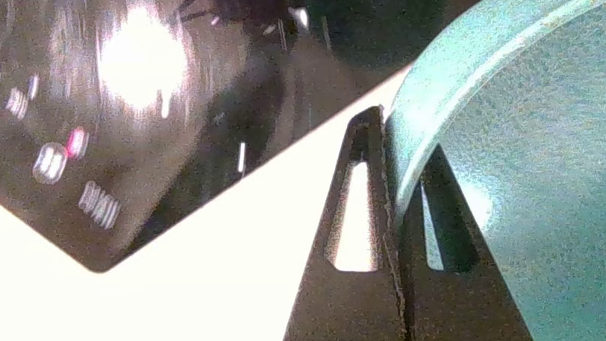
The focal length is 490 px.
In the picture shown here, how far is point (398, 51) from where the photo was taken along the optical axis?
0.814ft

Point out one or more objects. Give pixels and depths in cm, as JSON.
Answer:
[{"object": "black cooktop", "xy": [83, 57], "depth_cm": 23.3}]

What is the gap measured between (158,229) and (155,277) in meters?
0.037

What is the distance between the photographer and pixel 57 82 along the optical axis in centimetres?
23.8

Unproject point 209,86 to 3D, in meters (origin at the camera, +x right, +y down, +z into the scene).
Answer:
(-0.047, -0.043, 0.246)

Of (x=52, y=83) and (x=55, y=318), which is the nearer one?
(x=52, y=83)

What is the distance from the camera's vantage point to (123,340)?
32.7cm

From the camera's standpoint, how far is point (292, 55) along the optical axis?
24.3 centimetres

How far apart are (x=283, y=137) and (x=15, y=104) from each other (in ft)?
0.430

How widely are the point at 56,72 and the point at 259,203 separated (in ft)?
0.405

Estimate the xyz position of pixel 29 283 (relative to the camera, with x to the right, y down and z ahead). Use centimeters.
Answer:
(-15.9, 6.5, 29.7)

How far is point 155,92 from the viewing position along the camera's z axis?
9.65 inches

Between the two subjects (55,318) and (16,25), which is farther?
(55,318)

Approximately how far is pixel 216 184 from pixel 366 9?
12.5 centimetres

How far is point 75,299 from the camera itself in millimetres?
307

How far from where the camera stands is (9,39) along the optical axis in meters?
0.225

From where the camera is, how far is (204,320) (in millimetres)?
326

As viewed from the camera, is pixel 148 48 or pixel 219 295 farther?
pixel 219 295
